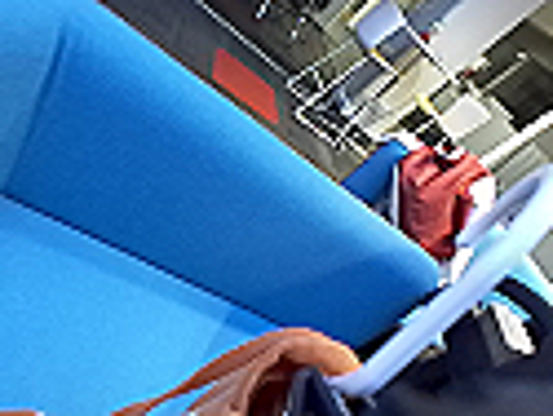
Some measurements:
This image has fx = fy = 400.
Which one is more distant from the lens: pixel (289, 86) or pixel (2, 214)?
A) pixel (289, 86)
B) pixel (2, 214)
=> A
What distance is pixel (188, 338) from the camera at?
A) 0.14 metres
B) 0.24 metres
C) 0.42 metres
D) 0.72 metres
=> D
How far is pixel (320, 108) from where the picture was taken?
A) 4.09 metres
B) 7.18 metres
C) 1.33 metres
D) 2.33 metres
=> A
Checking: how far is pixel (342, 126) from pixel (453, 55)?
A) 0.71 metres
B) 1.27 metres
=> B
